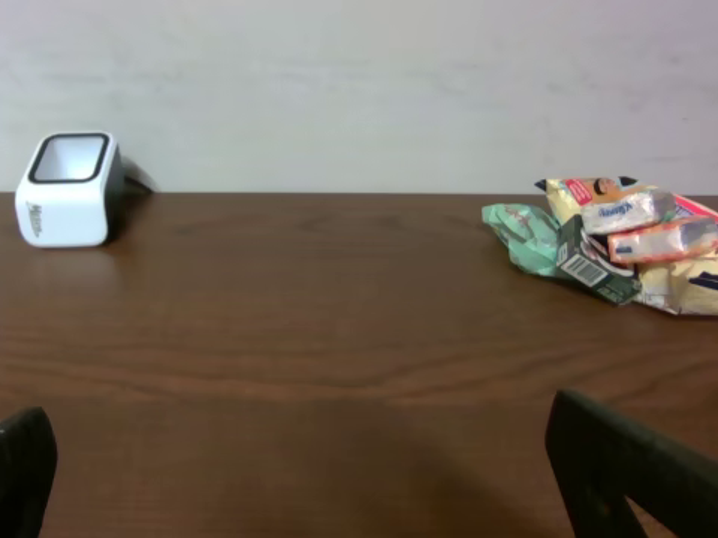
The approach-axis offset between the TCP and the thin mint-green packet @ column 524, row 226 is 0.370m.
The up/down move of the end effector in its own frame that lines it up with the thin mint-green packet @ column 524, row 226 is 0.087m down.
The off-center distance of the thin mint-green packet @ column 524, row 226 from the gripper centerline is 0.224m to the right.
